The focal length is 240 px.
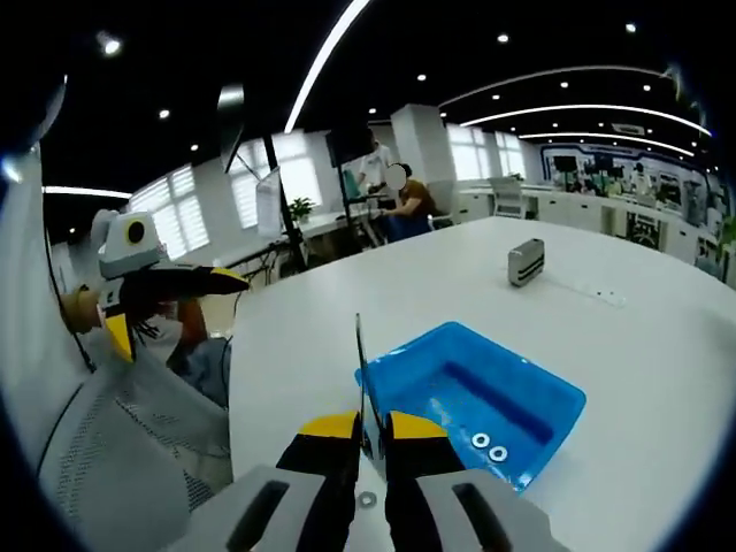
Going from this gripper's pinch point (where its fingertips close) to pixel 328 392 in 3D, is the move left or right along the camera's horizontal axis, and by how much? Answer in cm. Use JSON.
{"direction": "left", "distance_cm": 5.3}

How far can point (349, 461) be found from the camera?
60 millimetres

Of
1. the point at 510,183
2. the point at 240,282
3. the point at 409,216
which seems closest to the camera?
the point at 240,282

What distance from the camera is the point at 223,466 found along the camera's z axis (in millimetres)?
176

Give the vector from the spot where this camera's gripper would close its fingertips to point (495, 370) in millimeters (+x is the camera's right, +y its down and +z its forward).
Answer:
(112, 11, 73)

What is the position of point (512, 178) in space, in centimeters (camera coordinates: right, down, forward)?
(155.3, -125.9, 213.5)

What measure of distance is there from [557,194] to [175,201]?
17.530 ft

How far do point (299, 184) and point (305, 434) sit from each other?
428.8 centimetres

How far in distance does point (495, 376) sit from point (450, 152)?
4401 millimetres

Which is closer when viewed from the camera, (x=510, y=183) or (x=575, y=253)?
(x=575, y=253)

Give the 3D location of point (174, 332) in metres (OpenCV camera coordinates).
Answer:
(-0.651, 0.132, 0.600)

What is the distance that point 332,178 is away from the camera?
12.851 feet

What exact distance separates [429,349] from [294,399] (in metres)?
0.165

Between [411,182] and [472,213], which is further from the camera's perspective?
[472,213]

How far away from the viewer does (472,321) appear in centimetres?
33.0

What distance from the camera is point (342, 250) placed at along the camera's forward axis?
2.766m

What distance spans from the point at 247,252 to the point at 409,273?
20.65 inches

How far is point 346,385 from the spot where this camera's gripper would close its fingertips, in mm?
151

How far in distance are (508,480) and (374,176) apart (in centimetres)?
268.9

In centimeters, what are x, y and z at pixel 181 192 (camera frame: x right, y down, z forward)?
(-323.0, -170.7, 291.9)

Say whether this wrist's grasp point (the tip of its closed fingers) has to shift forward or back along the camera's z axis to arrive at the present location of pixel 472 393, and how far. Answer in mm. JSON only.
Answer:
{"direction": "forward", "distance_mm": 86}

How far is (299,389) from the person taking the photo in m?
0.272

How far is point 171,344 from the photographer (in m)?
0.590

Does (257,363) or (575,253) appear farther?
(575,253)

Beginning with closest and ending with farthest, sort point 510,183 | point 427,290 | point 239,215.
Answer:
point 427,290 < point 510,183 < point 239,215

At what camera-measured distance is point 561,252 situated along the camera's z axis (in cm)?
49.3

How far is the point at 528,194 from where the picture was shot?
2.135 metres
